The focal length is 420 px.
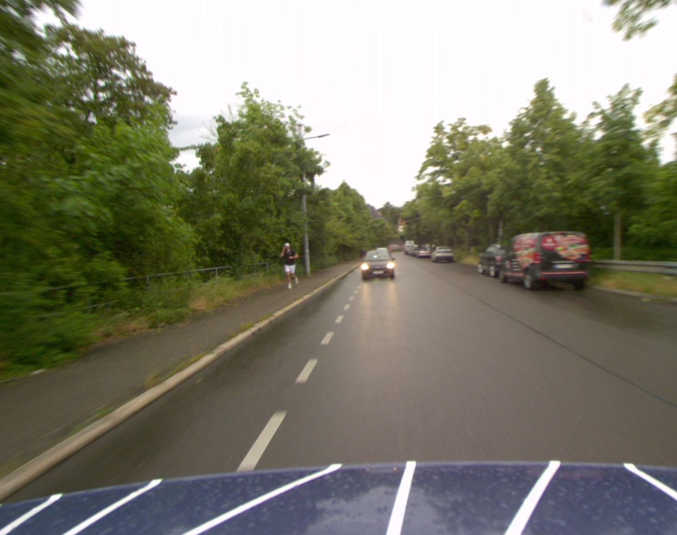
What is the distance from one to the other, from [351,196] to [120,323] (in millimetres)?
53804

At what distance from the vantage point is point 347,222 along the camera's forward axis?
49736mm

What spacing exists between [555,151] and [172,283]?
50.3 ft

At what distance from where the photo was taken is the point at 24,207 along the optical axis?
27.9ft

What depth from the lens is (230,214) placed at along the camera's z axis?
51.8ft

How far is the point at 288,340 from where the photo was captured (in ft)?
27.8

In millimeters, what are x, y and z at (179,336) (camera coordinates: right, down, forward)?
(-3027, 1352, 9239)

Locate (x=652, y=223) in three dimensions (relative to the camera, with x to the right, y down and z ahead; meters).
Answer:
(12.69, -1.73, 15.14)

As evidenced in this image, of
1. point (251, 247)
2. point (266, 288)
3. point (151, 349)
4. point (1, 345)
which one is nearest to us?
point (1, 345)

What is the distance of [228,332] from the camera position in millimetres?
9354

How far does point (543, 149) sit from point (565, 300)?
32.7 feet

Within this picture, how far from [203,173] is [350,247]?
3932 cm

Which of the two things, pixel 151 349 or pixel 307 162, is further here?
pixel 307 162

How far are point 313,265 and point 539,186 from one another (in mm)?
17871

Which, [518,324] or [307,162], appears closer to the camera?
[518,324]

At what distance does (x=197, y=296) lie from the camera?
13.0m

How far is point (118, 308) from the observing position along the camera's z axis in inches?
375

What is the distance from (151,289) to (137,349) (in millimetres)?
2970

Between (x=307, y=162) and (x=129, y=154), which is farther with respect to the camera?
(x=307, y=162)

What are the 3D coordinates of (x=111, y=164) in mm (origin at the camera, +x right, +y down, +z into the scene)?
(-5009, -2394, 10703)

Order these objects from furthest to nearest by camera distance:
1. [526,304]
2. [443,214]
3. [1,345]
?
1. [443,214]
2. [526,304]
3. [1,345]

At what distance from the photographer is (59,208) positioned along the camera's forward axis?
9.72 meters

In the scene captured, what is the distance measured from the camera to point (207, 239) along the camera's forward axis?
1456 cm
